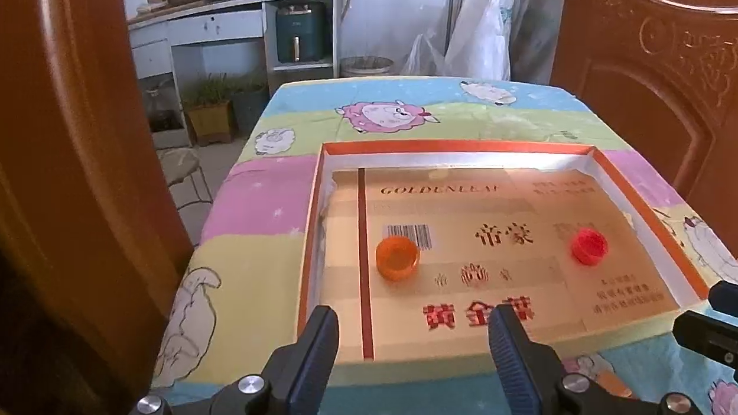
Please report the distance between the lens and the orange cap seen at <397, 255>. In centimeters, please. Answer in a sentence.
I'd estimate 25.1 cm.
Grasp planning: width of the orange cap seen at <397, 255> in centimeters? Tell me briefly.
3.0 cm, roughly.
What's the camera's distance to the red cap seen at <588, 245> in centimeters? Tell me briefly.
About 27.4 cm from the camera.
